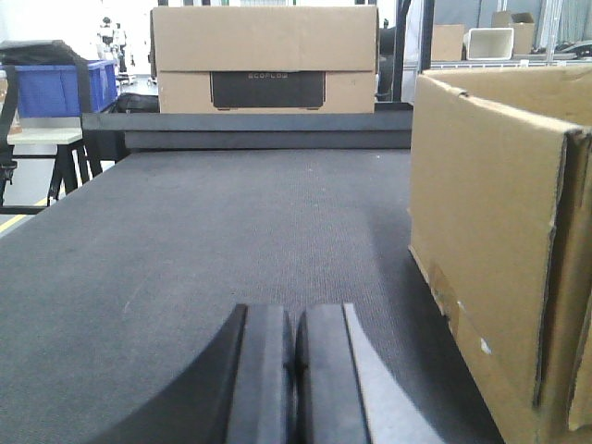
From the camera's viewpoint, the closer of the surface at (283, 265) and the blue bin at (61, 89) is the surface at (283, 265).
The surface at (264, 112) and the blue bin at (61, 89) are 69.9 cm apart.
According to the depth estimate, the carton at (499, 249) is 25.7 cm from the camera.
